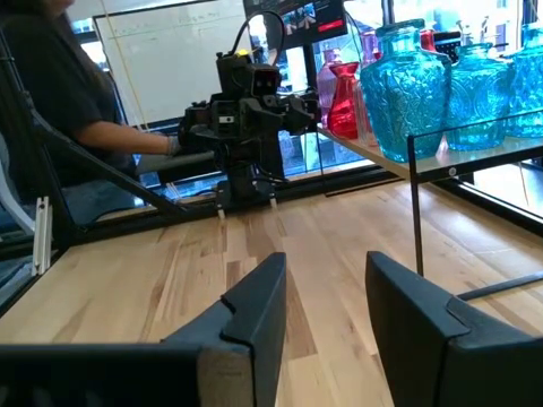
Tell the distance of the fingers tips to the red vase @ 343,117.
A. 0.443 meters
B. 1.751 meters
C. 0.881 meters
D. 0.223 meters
A
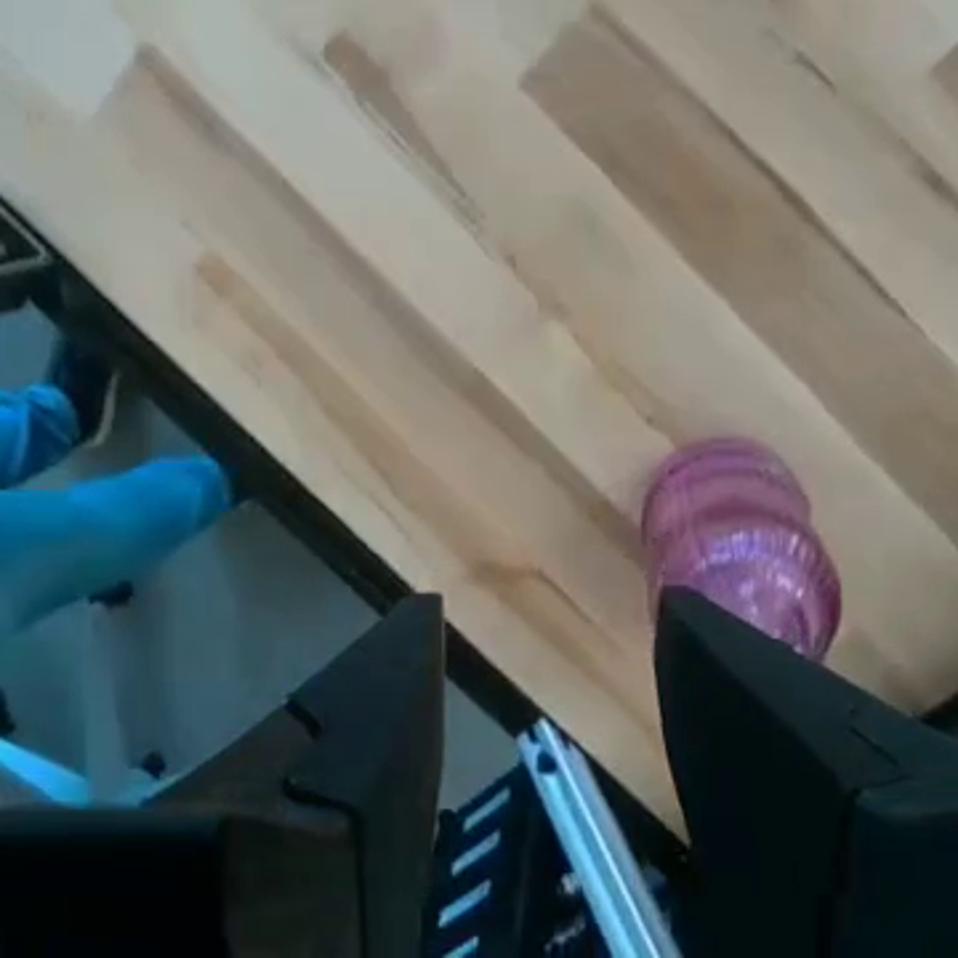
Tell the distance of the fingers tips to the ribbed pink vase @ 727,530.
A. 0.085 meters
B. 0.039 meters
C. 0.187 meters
C
